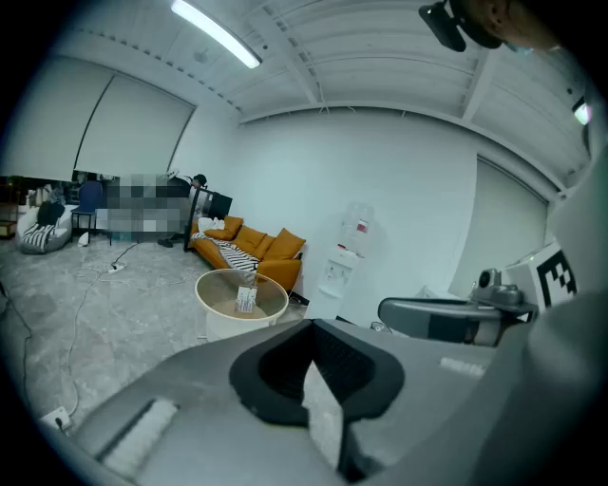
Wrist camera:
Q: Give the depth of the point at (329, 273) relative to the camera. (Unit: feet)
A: 4.1 feet.
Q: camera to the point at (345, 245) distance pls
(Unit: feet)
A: 4.1 feet.
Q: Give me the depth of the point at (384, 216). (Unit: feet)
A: 4.3 feet.
